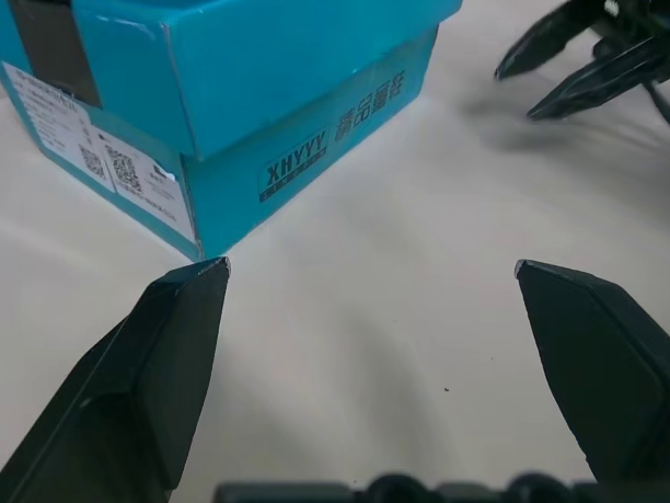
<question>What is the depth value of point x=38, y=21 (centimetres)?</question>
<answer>Looks like 14.7 cm.</answer>
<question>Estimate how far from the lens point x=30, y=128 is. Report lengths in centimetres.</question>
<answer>Estimated at 21.7 cm.</answer>
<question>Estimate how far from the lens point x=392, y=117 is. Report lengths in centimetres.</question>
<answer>I'd estimate 28.2 cm.</answer>
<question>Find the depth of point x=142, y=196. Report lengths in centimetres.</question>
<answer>It's 18.4 cm away.</answer>
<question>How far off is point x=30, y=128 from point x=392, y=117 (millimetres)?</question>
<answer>About 205 mm apart.</answer>
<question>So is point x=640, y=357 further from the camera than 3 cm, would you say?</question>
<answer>yes</answer>
